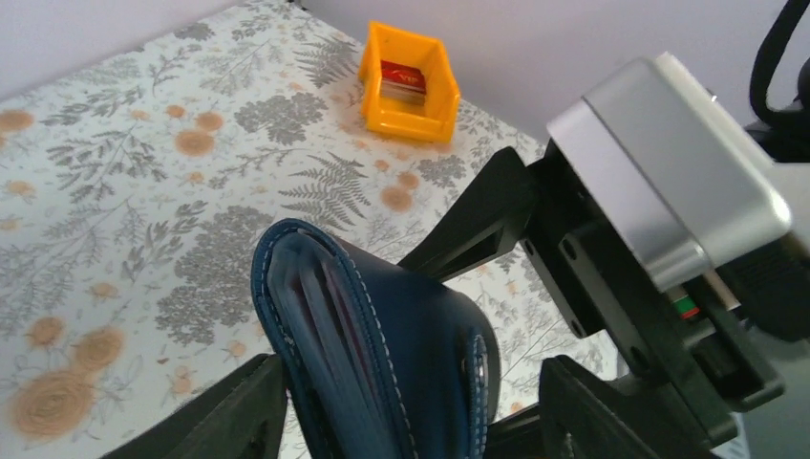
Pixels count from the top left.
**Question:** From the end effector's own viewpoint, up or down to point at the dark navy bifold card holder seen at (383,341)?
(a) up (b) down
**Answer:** a

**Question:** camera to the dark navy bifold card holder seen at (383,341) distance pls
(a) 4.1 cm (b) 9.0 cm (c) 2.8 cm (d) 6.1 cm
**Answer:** b

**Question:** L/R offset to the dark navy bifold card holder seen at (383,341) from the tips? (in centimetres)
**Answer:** Left by 0.7 cm.

